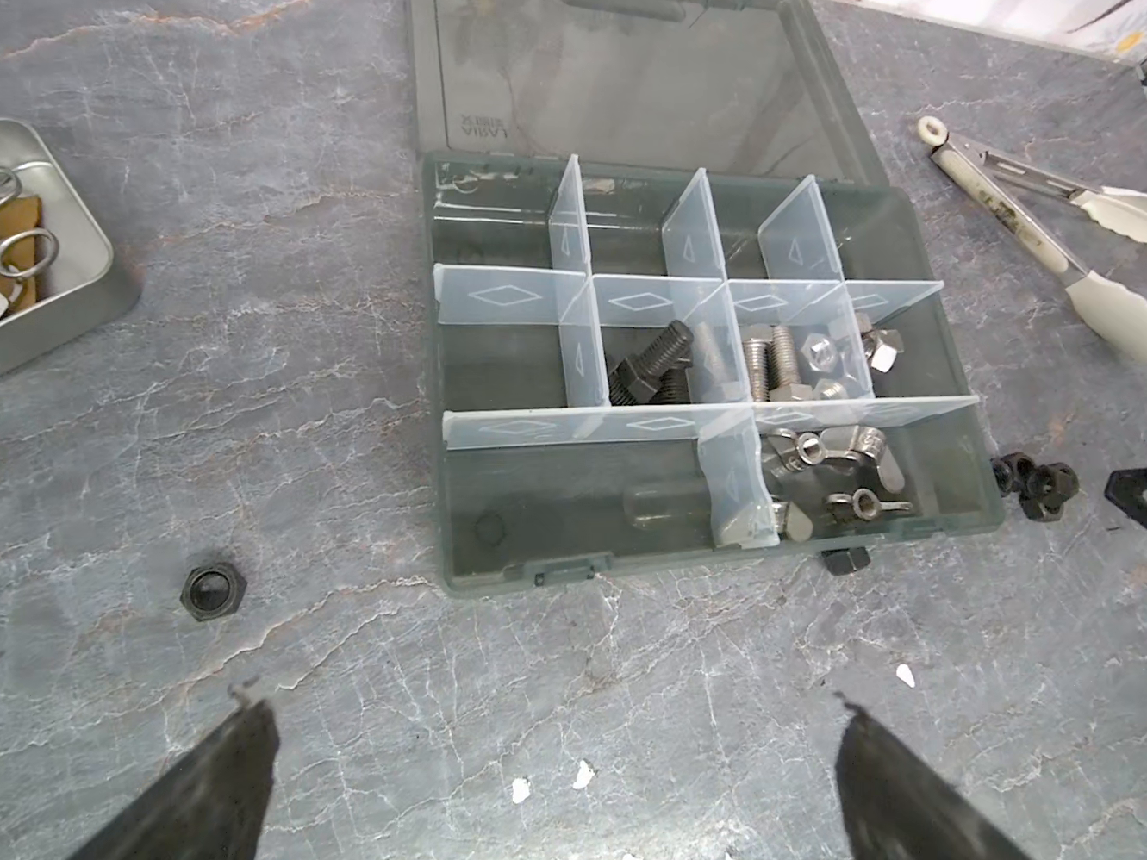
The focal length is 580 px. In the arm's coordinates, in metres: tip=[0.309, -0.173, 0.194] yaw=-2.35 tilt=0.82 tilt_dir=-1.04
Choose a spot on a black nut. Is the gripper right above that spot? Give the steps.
Black nut: pixel (212, 594)
Going straight down, the gripper lands at: (441, 663)
Gap right in the picture: about -0.098 m
Gap up in the picture: about 0.028 m
Picture right, in the arm's axes = (cos(yaw), sin(yaw)) = (cos(-2.35), sin(-2.35)) = (-0.703, -0.711)
Picture up, in the arm's axes = (-sin(yaw), cos(yaw)) = (0.711, -0.703)
Move = gap right * picture right + gap up * picture up = -0.098 * (-0.703, -0.711) + 0.028 * (0.711, -0.703) = (0.089, 0.050) m
New position = tip + move = (0.309, -0.173) + (0.089, 0.050) = (0.398, -0.123) m
Distance to move = sqrt(0.089^2 + 0.050^2) = 0.102 m
Lined up (within 0.02 m)? 0.102 >= 0.02, so no
